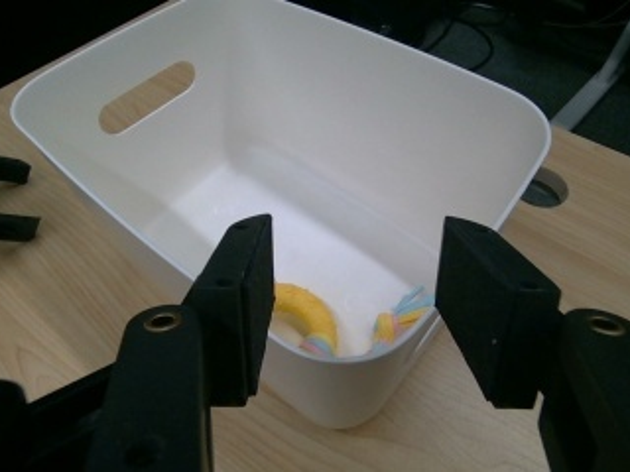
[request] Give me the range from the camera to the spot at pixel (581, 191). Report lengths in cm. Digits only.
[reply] 37.0
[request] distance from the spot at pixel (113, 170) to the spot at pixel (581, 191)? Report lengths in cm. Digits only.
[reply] 38.6
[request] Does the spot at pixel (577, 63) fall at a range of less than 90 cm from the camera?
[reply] No.
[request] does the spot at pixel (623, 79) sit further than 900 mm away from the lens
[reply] Yes.
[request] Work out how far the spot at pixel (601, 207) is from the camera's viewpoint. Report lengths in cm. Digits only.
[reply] 36.0
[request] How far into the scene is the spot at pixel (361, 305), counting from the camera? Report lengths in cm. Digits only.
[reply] 31.4
